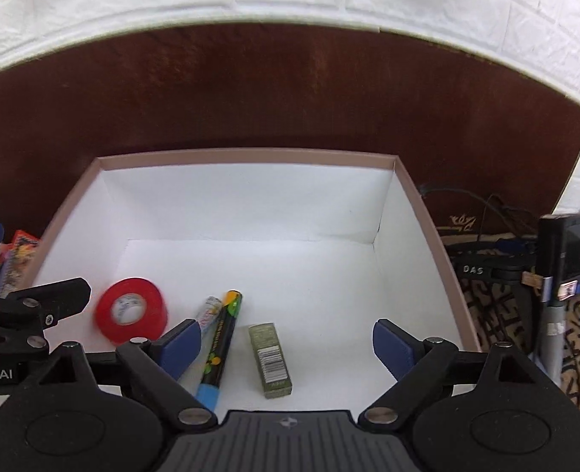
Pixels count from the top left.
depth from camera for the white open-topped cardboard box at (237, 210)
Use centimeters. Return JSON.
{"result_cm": 32.9}
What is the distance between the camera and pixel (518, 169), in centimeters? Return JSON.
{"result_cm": 33.6}
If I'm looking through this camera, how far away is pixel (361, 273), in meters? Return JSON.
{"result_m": 0.339}
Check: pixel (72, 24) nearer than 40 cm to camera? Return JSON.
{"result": true}
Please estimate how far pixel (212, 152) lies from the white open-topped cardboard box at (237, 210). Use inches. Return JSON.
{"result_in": 2.8}
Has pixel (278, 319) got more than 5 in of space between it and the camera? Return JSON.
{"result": true}
